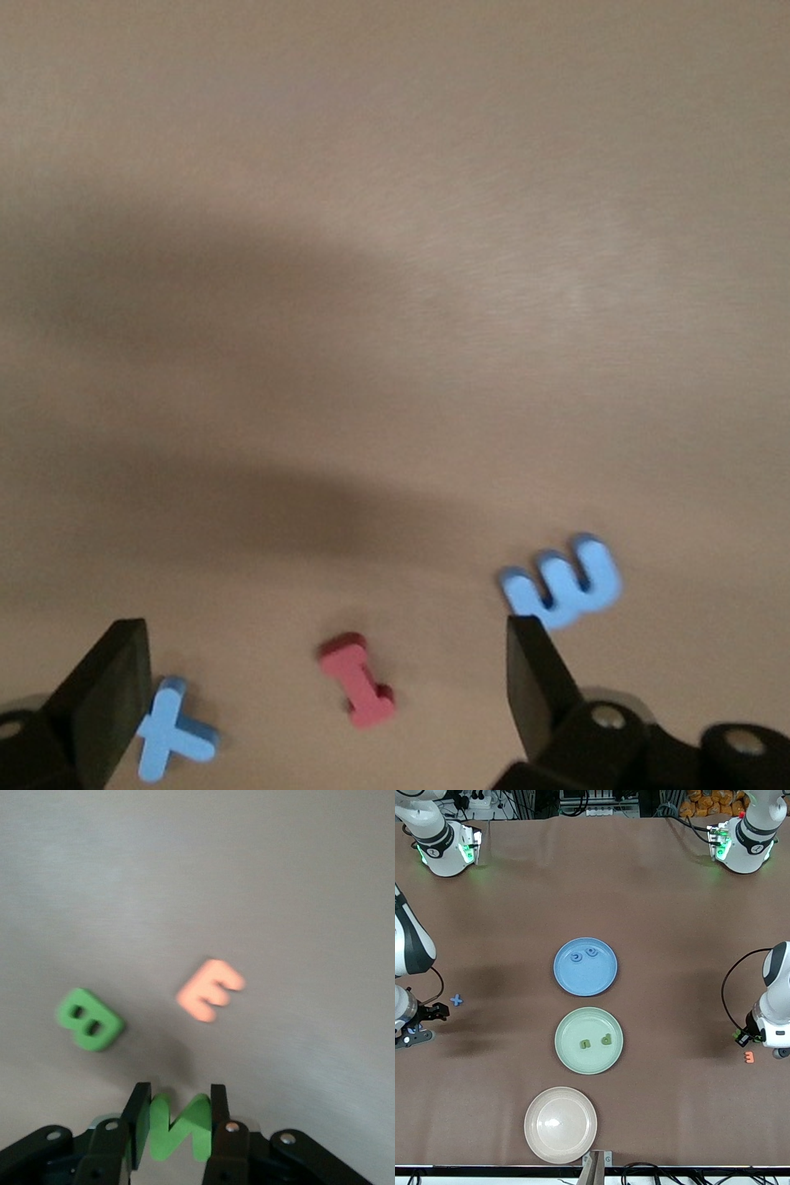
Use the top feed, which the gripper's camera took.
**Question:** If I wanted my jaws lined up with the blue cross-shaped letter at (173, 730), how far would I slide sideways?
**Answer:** Maybe 0.060m to the left.

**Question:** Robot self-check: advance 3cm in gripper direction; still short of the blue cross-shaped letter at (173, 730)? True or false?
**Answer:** True

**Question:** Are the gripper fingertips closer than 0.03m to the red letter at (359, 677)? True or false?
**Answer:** False

